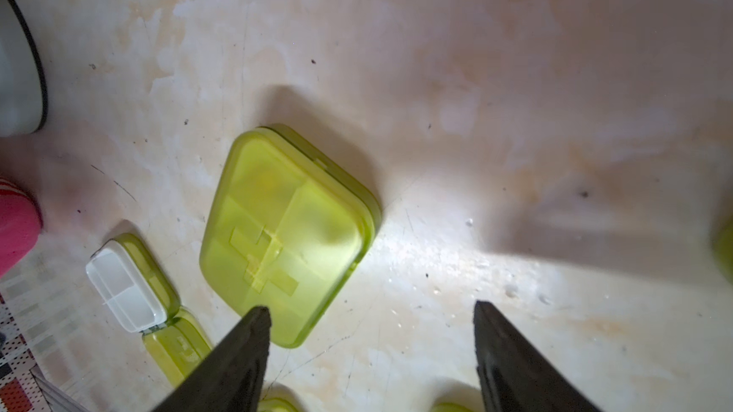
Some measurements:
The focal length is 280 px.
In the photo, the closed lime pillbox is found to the left of the gripper.
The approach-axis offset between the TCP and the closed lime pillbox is 3.4cm.
